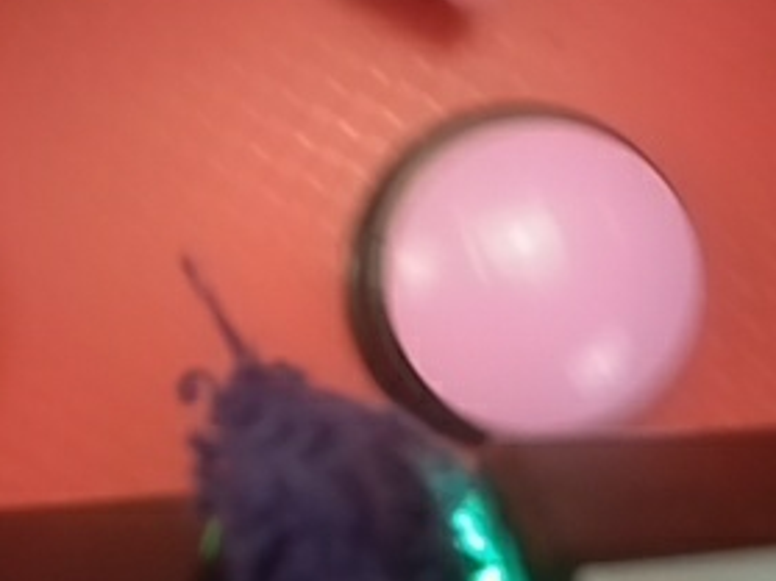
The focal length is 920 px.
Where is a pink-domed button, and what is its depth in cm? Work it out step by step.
Location: (527, 307)
Opposite edges: (357, 273), (702, 273)
Size in pixels = 702 - 357 = 345 px
Physical size ≈ 7.9 cm
Distance from the camera = focal length · physical size / size in pixels = 920 · 7.9 / 345 = 21.1 cm
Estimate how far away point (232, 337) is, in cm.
23.4
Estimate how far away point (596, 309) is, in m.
0.207
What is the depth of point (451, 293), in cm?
20.6
